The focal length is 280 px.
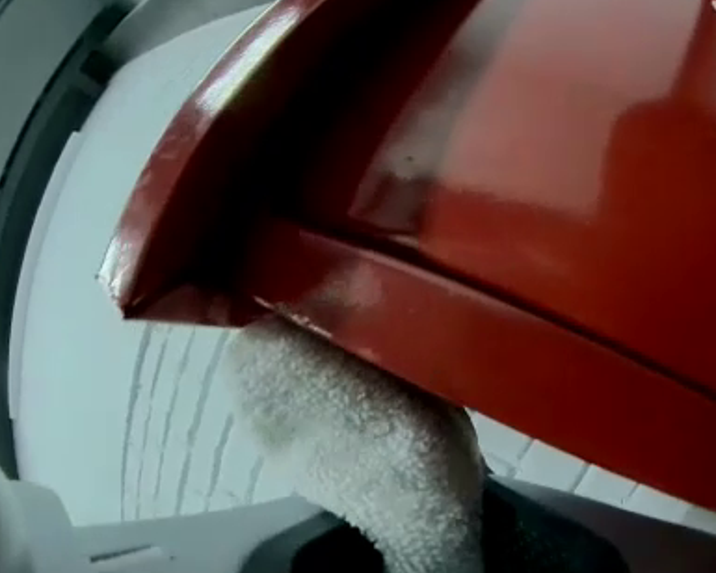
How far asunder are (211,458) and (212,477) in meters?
0.028

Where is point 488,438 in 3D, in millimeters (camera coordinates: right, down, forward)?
(114, 140, 214)

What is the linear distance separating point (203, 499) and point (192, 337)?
0.239 m

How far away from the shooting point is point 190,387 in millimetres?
395

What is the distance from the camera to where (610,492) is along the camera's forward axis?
0.479 feet

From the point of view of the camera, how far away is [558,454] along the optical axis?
0.595ft

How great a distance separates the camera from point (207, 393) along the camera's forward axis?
377mm

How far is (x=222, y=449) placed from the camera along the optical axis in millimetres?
347

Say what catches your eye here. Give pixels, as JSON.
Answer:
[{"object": "cloth", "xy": [382, 469]}]

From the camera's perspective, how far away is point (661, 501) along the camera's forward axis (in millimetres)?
115

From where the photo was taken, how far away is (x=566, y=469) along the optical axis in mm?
174

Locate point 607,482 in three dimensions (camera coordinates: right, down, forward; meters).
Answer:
(0.222, 0.181, 0.151)

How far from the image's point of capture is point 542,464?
0.609 feet
